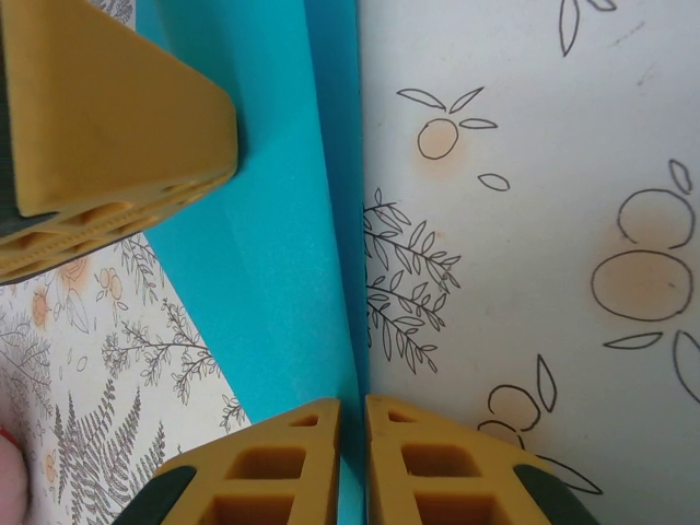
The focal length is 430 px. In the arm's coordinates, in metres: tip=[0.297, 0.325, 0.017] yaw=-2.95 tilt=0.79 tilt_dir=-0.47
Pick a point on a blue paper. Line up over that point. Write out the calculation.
Blue paper: pixel (248, 256)
Spot straight below the gripper: (354, 418)
Error right in the picture ≈ -0.032 m
Error up in the picture ≈ 0.036 m
Picture right, in the arm's axes = (cos(yaw), sin(yaw)) = (cos(-2.95), sin(-2.95)) = (-0.982, -0.190)
Picture up, in the arm's axes = (-sin(yaw), cos(yaw)) = (0.190, -0.982)
Move = error right * picture right + error up * picture up = -0.032 * (-0.982, -0.190) + 0.036 * (0.190, -0.982) = (0.038, -0.029) m
Goal = tip + move = (0.297, 0.325) + (0.038, -0.029) = (0.335, 0.296) m
Distance to move = sqrt(0.038^2 + (-0.029)^2) = 0.048 m
Already lined up (within 0.02 m)? 0.048 >= 0.02, so no
